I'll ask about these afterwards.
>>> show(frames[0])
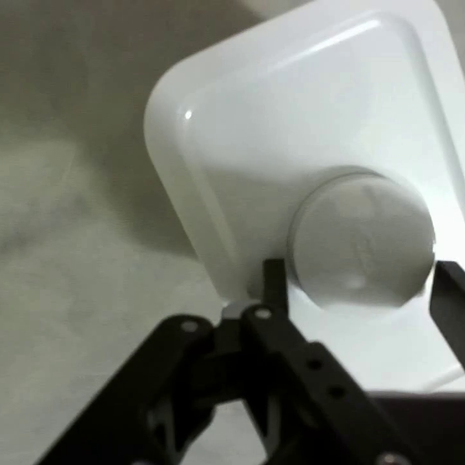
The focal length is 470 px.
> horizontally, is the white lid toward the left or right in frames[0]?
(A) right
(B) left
(A) right
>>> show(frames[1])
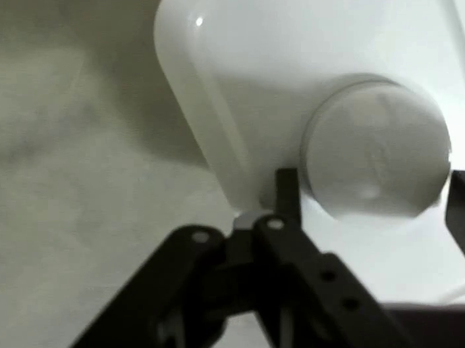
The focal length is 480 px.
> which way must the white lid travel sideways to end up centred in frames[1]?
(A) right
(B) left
(B) left
